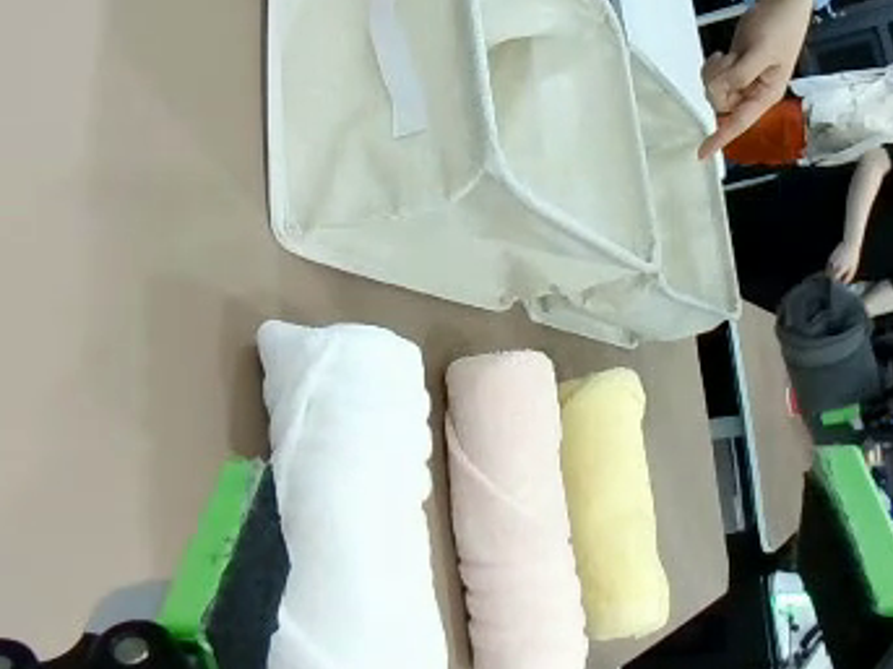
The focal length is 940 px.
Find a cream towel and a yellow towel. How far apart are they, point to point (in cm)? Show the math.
Cream towel: at (511, 516), depth ≈ 55.2 cm
Yellow towel: at (610, 498), depth ≈ 69.5 cm
Difference across the image ≈ 8.0 cm
Depth difference = 69.5 - 55.2 = 14.3 cm
Distance = √(difference across the image² + depth difference²) = √(8.0² + 14.3²) = 16.4 cm
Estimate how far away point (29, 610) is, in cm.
29.1
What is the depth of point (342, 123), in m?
0.49
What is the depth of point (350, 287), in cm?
53.8
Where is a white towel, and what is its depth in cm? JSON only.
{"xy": [352, 542], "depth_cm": 38.8}
